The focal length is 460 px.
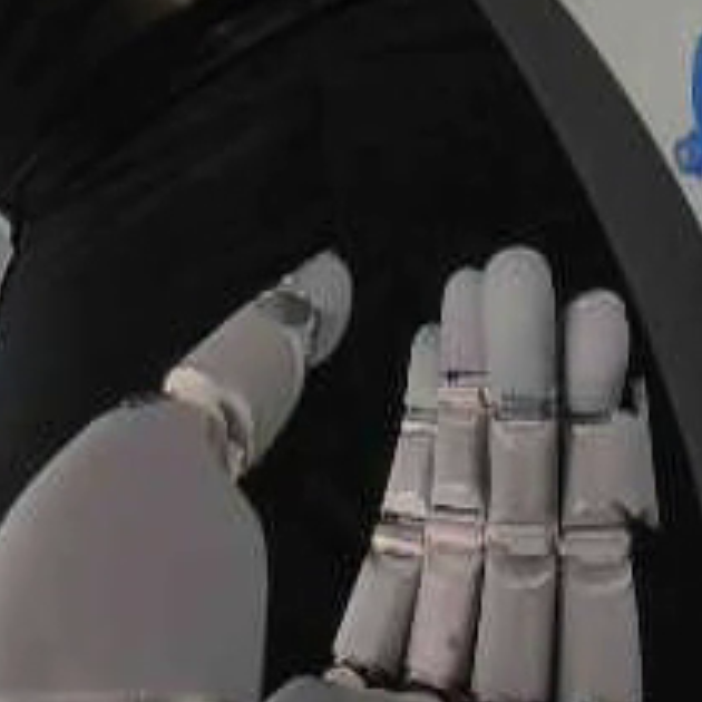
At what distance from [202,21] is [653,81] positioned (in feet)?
4.455

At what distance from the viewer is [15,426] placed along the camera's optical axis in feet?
3.428

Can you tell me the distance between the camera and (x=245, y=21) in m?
1.252

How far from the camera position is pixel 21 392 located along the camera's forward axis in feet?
3.577

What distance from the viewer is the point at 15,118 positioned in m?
1.206

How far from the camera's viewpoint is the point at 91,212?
51.41 inches

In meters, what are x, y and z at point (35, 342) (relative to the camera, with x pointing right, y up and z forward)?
(-0.933, 0.043, 1.154)

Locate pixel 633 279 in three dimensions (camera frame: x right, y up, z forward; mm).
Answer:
(229, 52, 334)

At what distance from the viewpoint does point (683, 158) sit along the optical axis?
19.4 cm

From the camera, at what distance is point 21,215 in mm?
1460

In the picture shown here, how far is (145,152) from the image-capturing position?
131.6 cm

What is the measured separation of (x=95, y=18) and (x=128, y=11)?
0.332 feet

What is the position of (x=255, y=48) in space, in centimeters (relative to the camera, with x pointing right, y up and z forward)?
(-27.7, 75.6, 129.3)

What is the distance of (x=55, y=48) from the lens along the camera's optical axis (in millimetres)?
1101
